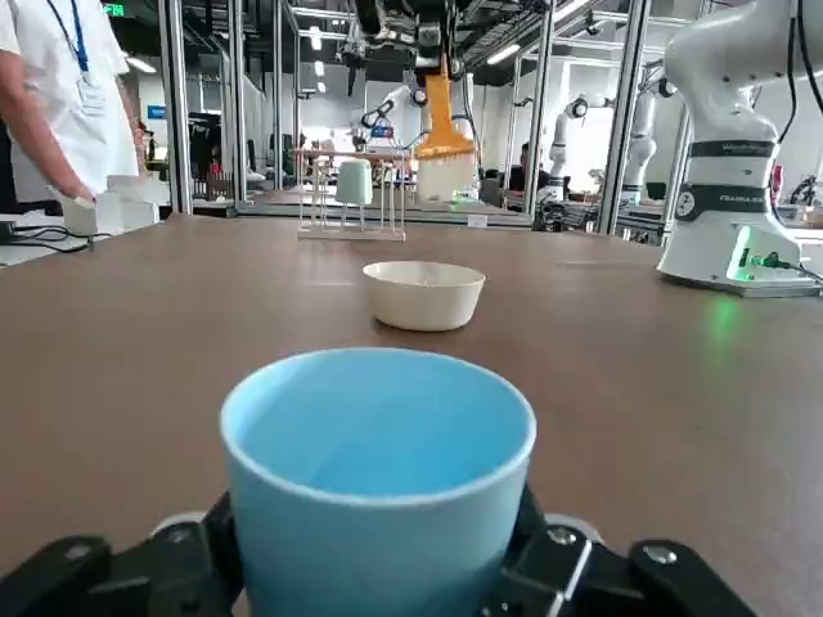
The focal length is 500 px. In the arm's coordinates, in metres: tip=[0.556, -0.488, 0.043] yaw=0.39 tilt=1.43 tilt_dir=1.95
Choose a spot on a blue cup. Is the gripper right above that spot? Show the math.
Blue cup: at (379, 514)
Where the gripper would land: (387, 477)
Error right in the picture ≈ 0.003 m
Error up in the picture ≈ -0.065 m
Picture right, in the arm's axes = (cos(yaw), sin(yaw)) = (cos(0.39), sin(0.39)) = (0.925, 0.380)
Picture up, in the arm's axes = (-sin(yaw), cos(yaw)) = (-0.380, 0.925)
Move = error right * picture right + error up * picture up = 0.003 * (0.925, 0.380) + (-0.065) * (-0.380, 0.925) = (0.027, -0.059) m
Goal = tip + move = (0.556, -0.488) + (0.027, -0.059) = (0.583, -0.547) m
Distance to move = sqrt(0.027^2 + (-0.059)^2) = 0.065 m
Lined up (within 0.02 m)? 0.065 >= 0.02, so no
